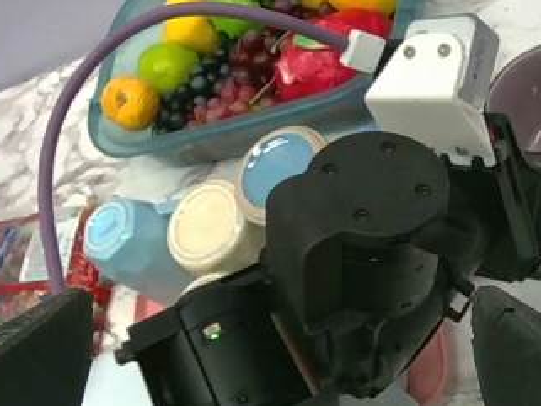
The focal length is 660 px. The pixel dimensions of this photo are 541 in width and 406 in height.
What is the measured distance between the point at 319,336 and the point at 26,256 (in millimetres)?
533

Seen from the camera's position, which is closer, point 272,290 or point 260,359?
point 260,359

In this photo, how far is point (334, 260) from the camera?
0.252 metres

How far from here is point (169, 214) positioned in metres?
0.596

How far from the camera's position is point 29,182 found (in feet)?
2.873

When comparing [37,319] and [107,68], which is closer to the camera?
[37,319]

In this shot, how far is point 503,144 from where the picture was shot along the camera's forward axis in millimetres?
330

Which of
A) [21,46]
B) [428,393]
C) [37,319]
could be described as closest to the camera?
[37,319]

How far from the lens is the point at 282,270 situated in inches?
11.02

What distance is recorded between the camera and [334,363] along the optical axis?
289mm

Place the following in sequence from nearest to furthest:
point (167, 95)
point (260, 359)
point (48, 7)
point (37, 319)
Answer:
point (37, 319) < point (260, 359) < point (167, 95) < point (48, 7)

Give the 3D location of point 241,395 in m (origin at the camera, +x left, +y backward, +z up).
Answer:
(0.012, -0.276, -0.080)

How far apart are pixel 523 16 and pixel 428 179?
0.405 meters

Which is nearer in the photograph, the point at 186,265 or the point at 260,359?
the point at 260,359

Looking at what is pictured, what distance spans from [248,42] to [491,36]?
0.390 m

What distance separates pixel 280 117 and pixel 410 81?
0.266m

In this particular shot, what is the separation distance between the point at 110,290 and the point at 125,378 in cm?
42.6

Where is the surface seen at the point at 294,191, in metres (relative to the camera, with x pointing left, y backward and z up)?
(-0.009, -0.257, 0.004)

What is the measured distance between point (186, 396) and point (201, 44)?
0.528m

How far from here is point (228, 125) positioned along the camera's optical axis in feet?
1.960

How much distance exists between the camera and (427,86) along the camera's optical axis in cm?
30.8

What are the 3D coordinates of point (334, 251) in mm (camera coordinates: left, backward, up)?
(-24, -248, -18)

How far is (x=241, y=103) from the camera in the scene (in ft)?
2.061
